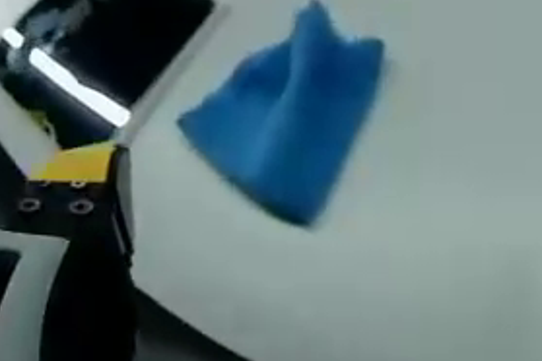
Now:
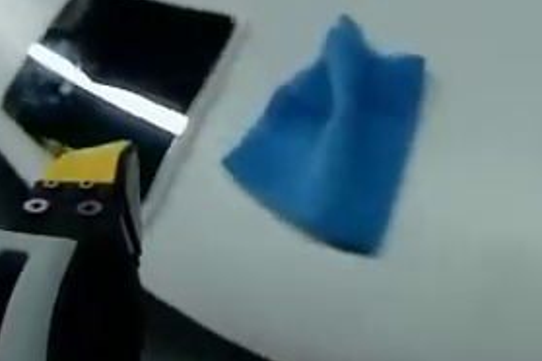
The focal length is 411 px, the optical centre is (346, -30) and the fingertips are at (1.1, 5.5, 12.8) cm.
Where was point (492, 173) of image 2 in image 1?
[443, 160]
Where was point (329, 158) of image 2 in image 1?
[279, 127]
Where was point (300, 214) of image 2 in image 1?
[244, 178]
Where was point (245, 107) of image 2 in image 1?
[210, 76]
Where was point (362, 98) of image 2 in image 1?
[319, 74]
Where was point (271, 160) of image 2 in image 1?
[224, 124]
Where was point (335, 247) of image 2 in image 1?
[273, 215]
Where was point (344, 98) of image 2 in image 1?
[301, 72]
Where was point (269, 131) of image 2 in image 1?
[227, 98]
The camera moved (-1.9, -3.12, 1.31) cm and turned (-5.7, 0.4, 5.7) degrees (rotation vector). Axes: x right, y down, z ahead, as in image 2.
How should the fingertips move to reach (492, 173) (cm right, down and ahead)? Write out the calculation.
In image 1: (443, 160)
Lens distortion: too large to triangulate
Estimated depth ≈ 17.5 cm
Right of the camera ≈ 7.1 cm
Down from the camera ≈ 10.0 cm
From the fingertips = (right, down, depth) − fingertips = (7.1, 10.0, 17.5) − (1.1, 5.5, 12.8) = (6.0, 4.5, 4.7) cm
Between the fingers? no
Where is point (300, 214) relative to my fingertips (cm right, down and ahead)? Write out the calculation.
In image 1: (244, 178)
Lens distortion: too large to triangulate
Estimated depth ≈ 17.1 cm
Right of the camera ≈ -2.2 cm
Down from the camera ≈ 11.7 cm
From the fingertips = (right, down, depth) − fingertips = (-2.2, 11.7, 17.1) − (1.1, 5.5, 12.8) = (-3.3, 6.2, 4.3) cm
Between the fingers? no
